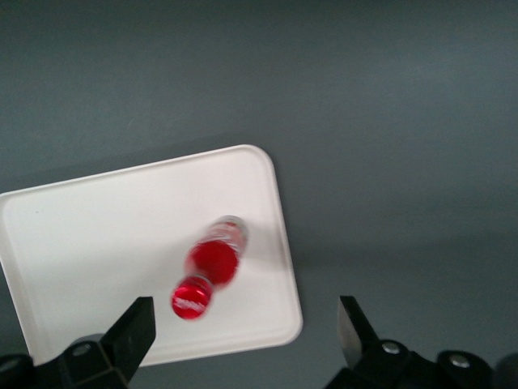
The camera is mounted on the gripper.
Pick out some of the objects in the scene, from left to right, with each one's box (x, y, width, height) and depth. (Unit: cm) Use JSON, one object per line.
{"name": "white tray", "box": [0, 145, 302, 220], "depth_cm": 41.0}
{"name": "red bottle", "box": [171, 216, 77, 103], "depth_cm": 26.1}

